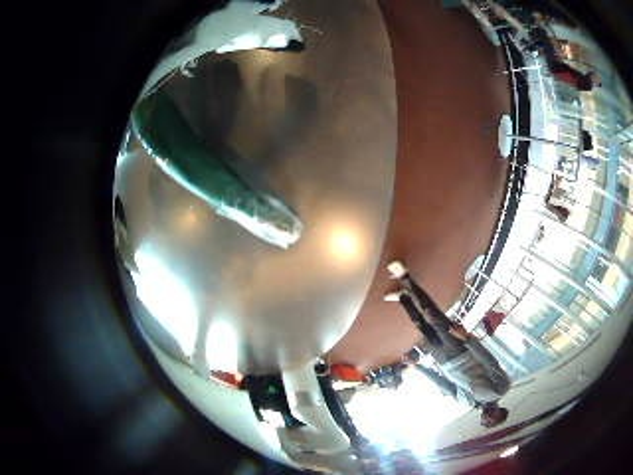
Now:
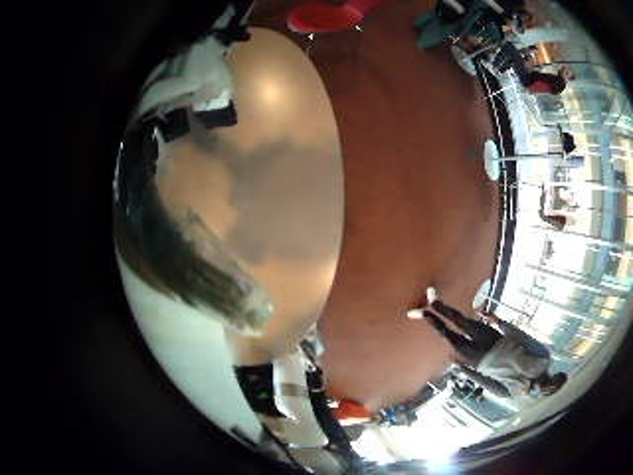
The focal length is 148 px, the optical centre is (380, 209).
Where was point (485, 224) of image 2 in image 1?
[489, 200]
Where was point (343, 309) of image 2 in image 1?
hidden
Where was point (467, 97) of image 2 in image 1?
[488, 67]
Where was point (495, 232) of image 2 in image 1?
[497, 209]
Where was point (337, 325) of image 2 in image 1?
hidden
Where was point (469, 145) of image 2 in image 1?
[486, 116]
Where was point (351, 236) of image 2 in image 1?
hidden
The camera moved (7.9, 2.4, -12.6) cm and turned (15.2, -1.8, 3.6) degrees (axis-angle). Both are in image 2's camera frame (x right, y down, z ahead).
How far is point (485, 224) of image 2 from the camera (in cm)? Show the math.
Same point in image 1: (489, 200)
Lens distortion: too large to triangulate
Depth by eye ≈ 186.2 cm
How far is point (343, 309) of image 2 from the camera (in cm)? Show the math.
Same point in image 1: hidden, so can't triangulate
Depth by eye ≈ 107.8 cm
